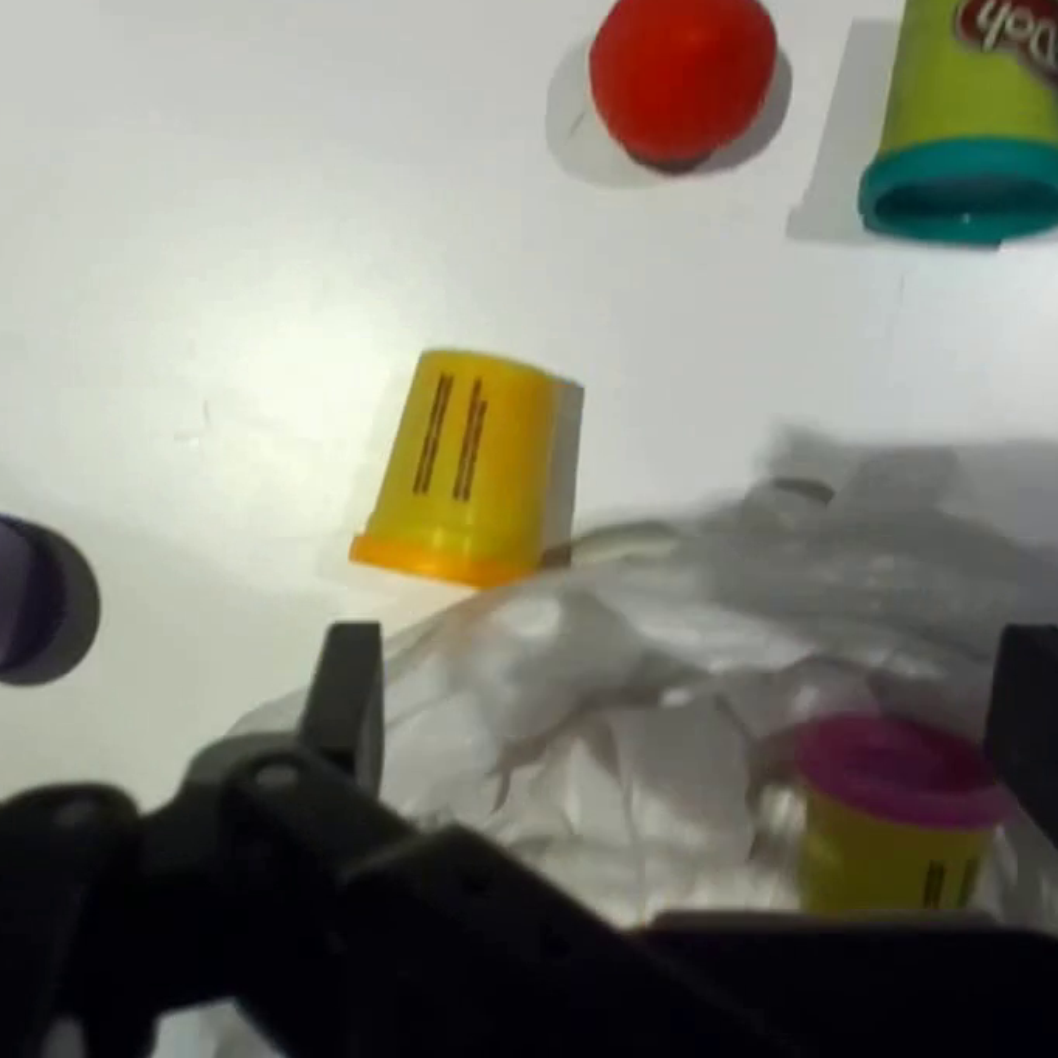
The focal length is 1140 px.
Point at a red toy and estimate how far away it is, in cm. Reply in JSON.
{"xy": [681, 55], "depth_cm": 25.9}
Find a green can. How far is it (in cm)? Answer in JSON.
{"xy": [978, 171], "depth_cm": 25.3}
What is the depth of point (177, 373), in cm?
32.2
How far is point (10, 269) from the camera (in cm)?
32.6
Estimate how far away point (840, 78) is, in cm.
30.1
